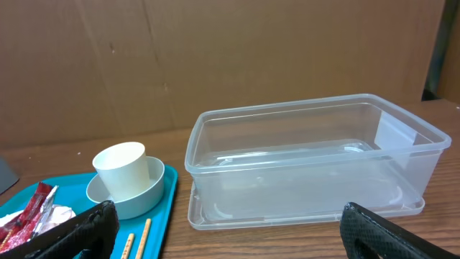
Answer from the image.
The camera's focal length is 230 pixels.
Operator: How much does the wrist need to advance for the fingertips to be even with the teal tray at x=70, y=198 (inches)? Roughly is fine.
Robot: 10 in
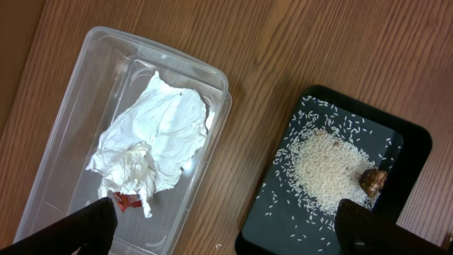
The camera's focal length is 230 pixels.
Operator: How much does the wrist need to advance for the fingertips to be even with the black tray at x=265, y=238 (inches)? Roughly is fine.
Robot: 7 in
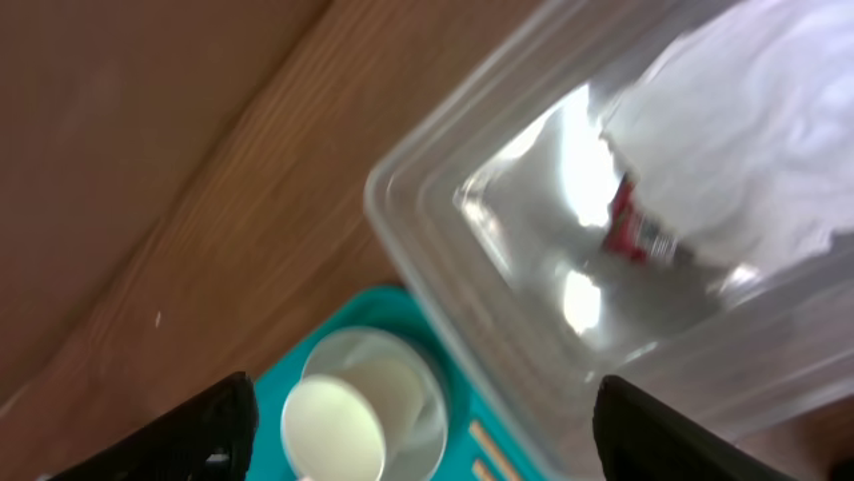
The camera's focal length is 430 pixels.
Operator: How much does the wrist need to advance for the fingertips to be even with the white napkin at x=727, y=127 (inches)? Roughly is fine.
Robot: 6 in
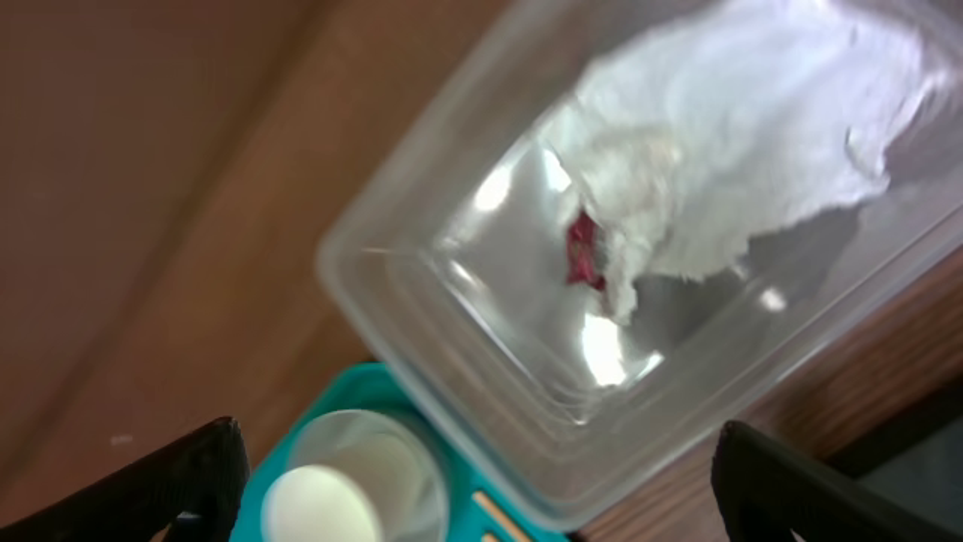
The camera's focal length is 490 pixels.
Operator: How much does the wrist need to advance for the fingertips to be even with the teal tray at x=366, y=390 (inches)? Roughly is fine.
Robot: 9 in
